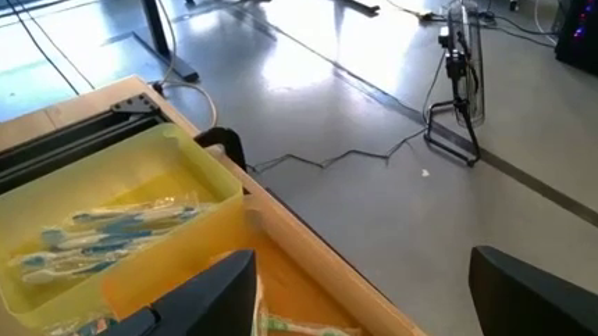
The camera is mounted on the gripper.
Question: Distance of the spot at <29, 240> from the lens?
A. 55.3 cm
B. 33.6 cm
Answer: A. 55.3 cm

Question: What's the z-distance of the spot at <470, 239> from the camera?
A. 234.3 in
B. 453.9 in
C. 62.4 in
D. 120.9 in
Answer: C. 62.4 in

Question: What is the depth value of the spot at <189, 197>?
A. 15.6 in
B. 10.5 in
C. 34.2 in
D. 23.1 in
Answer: D. 23.1 in

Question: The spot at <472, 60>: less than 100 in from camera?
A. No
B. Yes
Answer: B. Yes

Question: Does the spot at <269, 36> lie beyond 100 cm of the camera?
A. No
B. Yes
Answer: B. Yes

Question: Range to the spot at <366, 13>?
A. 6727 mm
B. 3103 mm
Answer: B. 3103 mm

